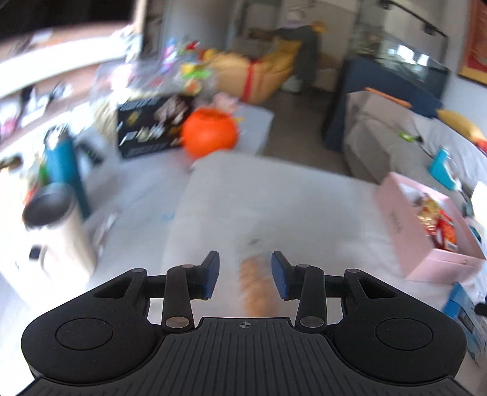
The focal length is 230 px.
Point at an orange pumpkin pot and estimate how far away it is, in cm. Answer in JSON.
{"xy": [208, 131], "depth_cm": 53.7}
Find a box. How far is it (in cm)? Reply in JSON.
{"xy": [425, 263], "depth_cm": 22.6}
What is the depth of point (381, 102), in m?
1.362
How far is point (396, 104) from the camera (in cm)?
134.6
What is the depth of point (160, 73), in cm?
57.8
